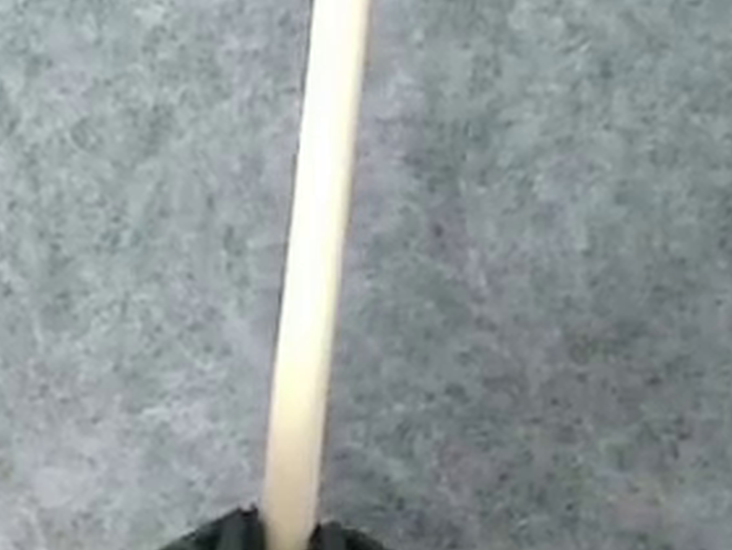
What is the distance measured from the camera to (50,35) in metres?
0.19

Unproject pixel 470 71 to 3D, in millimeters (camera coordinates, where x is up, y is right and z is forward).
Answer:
(28, 14, 165)

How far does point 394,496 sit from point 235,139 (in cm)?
5.8

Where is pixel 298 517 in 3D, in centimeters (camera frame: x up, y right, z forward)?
(-2.8, -0.8, 13.4)

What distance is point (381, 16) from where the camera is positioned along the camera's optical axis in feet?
0.56

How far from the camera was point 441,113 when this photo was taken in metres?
0.17

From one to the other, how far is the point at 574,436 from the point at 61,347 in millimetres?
76

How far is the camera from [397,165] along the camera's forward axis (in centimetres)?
16.5

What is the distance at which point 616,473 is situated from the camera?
0.477ft

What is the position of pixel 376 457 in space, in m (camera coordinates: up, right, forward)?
(-0.024, 0.001, 0.155)

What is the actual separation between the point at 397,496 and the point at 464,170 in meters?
0.04

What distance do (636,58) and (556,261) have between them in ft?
0.10

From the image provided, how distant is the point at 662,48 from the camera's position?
0.16 m

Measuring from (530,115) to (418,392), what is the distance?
4.1 centimetres

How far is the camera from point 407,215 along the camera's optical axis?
0.16m

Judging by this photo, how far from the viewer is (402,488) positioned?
0.501ft

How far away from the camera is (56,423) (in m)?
0.17
